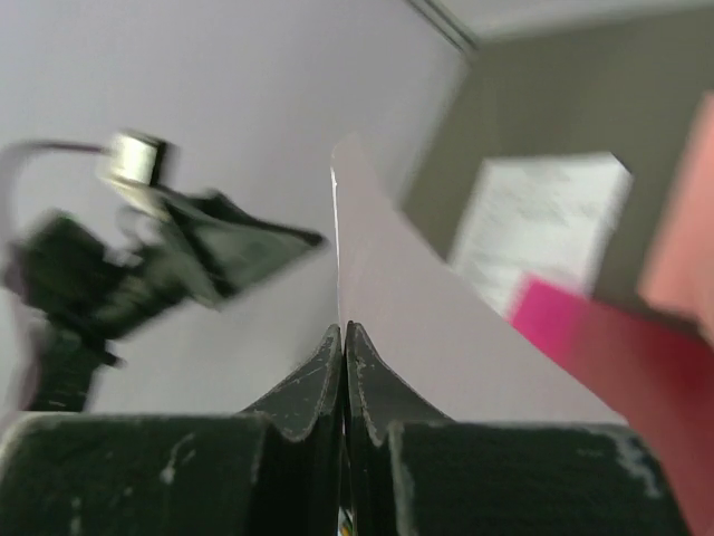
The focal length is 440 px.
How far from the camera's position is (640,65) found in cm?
53.7

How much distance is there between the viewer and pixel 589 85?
1.928 ft

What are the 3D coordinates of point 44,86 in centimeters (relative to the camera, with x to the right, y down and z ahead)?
(-41.8, -24.7, 57.7)

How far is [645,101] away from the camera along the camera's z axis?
1.694ft

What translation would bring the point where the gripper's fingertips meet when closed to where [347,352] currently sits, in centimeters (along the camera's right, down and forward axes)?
(0.1, 0.1, -3.5)

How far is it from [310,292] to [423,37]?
0.521 m

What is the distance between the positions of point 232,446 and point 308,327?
2.834ft

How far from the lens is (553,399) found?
45.3 centimetres

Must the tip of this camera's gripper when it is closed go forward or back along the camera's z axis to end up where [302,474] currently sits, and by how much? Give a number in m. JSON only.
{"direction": "back", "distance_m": 0.102}

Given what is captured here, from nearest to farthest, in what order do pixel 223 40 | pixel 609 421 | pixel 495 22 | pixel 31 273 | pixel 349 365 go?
1. pixel 349 365
2. pixel 31 273
3. pixel 609 421
4. pixel 223 40
5. pixel 495 22

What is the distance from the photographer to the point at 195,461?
3.1 cm

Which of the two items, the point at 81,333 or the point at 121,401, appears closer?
the point at 81,333

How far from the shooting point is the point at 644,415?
40.7 centimetres

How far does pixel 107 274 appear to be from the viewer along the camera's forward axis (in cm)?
36.2

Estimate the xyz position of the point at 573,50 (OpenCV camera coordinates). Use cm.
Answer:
(31.6, -32.1, 62.9)

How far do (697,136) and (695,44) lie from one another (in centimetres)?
12.5

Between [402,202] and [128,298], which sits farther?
[402,202]

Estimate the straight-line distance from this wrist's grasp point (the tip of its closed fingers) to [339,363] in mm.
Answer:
43

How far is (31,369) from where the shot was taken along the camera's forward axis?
363 mm

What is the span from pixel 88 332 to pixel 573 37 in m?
0.728

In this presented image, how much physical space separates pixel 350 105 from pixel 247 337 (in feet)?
1.542

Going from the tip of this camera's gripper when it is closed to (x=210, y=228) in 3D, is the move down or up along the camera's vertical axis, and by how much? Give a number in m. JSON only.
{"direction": "up", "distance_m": 0.054}

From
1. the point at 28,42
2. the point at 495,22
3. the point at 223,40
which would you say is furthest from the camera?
the point at 495,22

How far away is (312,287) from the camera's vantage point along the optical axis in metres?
0.859

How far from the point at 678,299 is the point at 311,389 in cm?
45.0

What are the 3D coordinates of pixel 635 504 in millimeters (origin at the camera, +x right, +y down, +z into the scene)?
(19, 16, 30)

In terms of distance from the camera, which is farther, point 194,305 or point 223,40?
point 194,305
